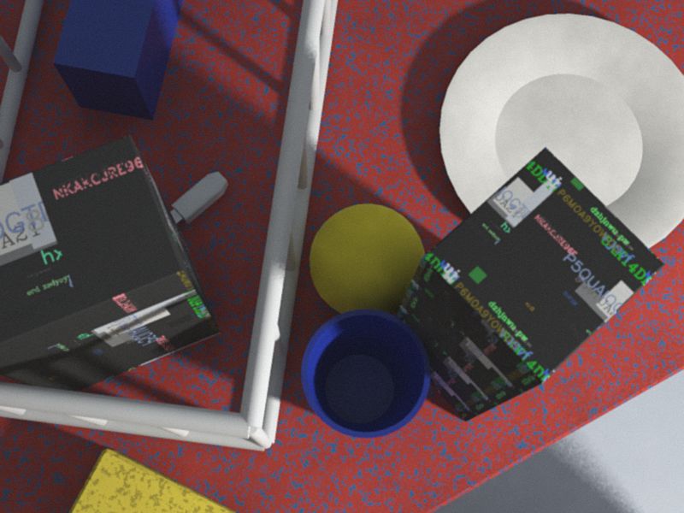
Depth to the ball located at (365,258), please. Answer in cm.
approx. 51 cm
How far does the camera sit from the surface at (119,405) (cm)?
approx. 42 cm
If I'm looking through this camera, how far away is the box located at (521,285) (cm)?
approx. 37 cm
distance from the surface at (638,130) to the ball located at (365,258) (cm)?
approx. 21 cm
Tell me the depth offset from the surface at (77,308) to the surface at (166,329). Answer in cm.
approx. 9 cm
